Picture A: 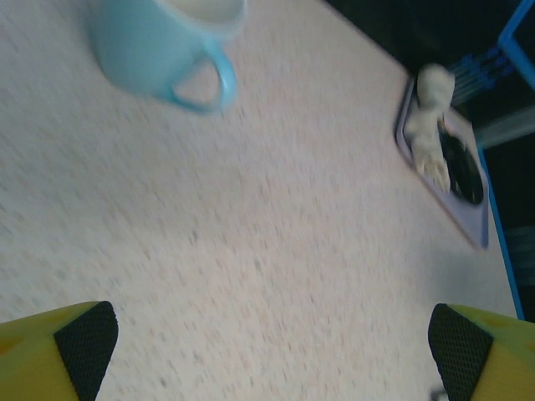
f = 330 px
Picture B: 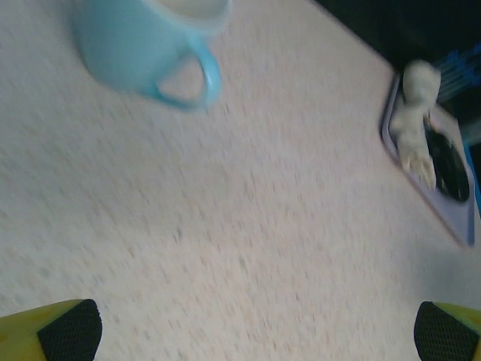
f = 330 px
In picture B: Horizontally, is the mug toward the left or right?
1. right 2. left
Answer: 2. left
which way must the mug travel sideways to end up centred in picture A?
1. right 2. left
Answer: 1. right
